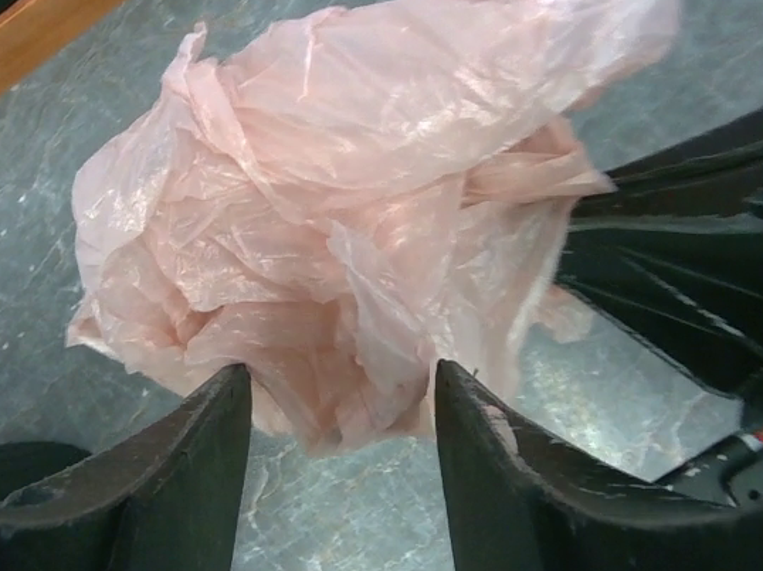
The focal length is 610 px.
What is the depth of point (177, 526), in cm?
8.2
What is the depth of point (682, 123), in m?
0.38
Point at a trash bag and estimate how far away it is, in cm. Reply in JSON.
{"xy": [324, 207], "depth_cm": 13.5}
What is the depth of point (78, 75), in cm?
41.6
